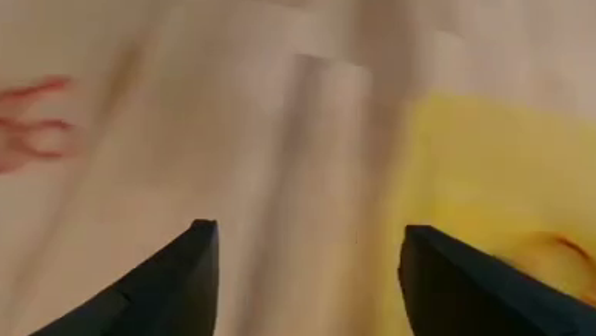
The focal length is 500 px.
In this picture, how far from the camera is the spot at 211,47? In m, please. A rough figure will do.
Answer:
Around 0.30 meters.
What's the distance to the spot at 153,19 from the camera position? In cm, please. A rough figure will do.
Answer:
Around 31 centimeters.
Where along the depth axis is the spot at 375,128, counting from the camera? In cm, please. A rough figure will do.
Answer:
Around 29 centimeters.
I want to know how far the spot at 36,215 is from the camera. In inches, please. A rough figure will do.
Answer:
Around 9 inches.
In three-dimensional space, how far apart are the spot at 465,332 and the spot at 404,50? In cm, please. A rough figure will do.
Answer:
Around 27 centimeters.
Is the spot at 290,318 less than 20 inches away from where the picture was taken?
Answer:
Yes.
